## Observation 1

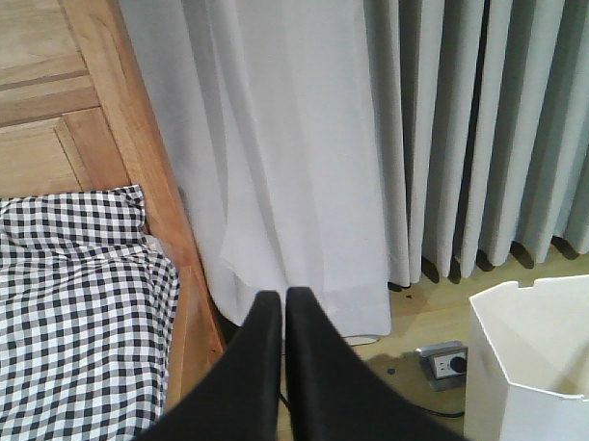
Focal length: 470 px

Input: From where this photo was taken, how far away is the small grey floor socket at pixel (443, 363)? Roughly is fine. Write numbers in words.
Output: One thousand one hundred sixty-four millimetres
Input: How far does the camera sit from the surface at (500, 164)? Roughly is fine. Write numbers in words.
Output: One thousand two hundred fifteen millimetres
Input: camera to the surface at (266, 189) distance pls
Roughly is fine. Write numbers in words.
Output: Nine hundred thirty-three millimetres
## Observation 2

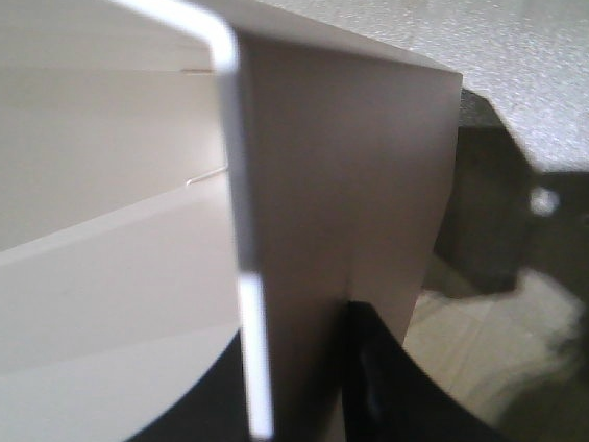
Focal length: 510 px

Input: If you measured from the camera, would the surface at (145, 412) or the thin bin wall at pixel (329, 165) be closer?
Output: The thin bin wall at pixel (329, 165)
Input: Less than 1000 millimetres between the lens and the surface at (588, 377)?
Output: Yep
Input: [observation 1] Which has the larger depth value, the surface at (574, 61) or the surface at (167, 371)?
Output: The surface at (574, 61)
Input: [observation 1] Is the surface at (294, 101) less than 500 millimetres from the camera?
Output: Nope
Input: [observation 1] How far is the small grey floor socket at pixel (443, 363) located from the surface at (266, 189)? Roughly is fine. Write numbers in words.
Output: Six hundred twelve millimetres
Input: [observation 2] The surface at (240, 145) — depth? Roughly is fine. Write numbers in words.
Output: Eighty-one millimetres
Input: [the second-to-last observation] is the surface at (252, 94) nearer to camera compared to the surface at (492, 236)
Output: Yep
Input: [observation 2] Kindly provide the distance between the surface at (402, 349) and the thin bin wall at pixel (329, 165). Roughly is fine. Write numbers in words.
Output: Forty-one millimetres
